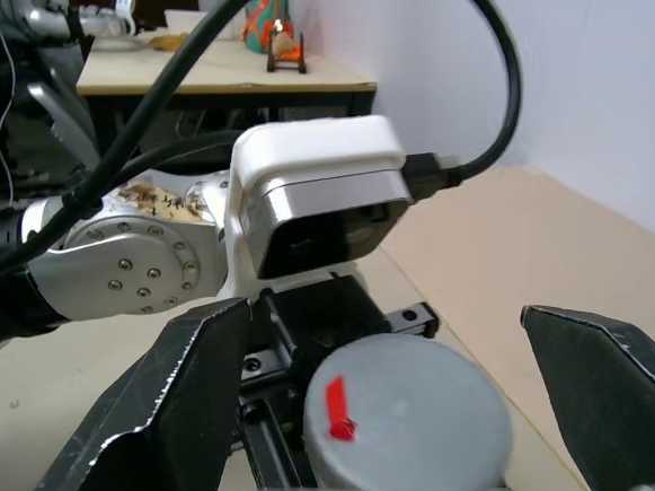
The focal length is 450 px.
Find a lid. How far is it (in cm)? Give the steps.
Pixel: (406, 420)
Endpoints: (304, 399), (510, 451)
Size in pixels = √((510 - 304)² + (451 - 399)²) = 212 px
Physical size ≈ 4.9 cm
Distance = focal length × physical size / size in pixels = 450 × 4.9 / 212 = 10.4 cm
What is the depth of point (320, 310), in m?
0.153
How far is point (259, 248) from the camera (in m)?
0.127
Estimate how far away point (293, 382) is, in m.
0.141
